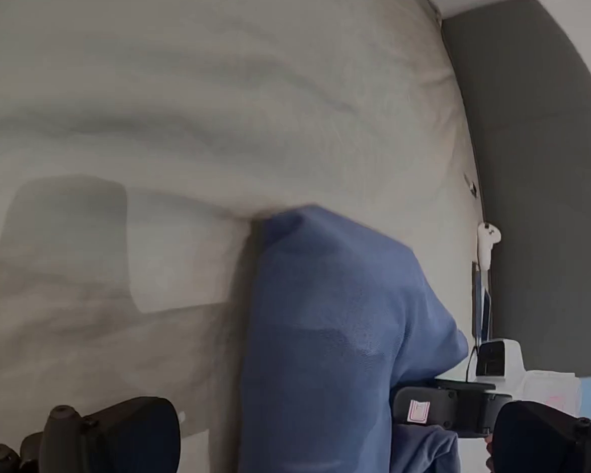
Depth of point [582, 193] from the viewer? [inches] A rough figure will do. The z-distance from the camera to point [582, 193] is 19 inches.
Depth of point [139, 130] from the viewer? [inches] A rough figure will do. The z-distance from the camera to point [139, 130] is 4 inches.
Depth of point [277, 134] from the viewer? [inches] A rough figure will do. The z-distance from the camera to point [277, 134] is 6 inches.
